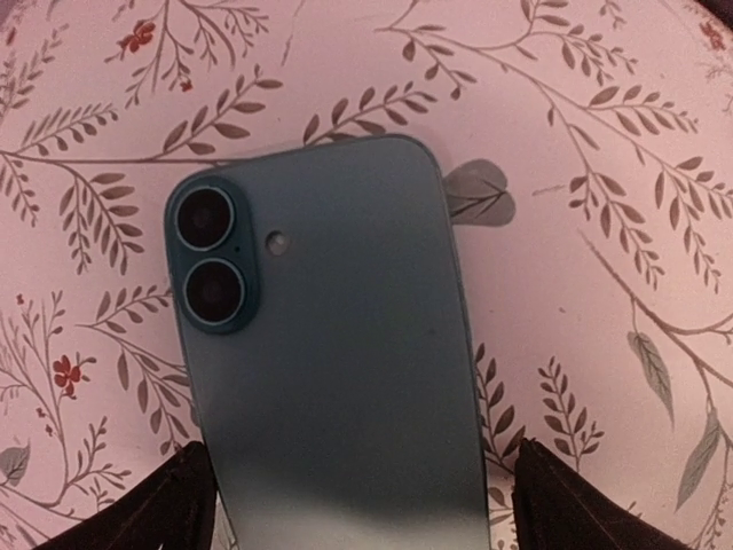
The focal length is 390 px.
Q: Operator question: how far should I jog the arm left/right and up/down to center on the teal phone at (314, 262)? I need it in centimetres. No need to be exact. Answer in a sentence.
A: Jog 1 centimeter to the left and 5 centimeters up.
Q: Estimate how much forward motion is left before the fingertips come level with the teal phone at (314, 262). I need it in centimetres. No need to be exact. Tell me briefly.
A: Estimated 2 centimeters.
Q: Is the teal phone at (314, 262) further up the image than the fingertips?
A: Yes.
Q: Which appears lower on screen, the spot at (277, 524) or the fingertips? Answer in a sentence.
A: In the 2D image, the spot at (277, 524) appears lower than the fingertips.
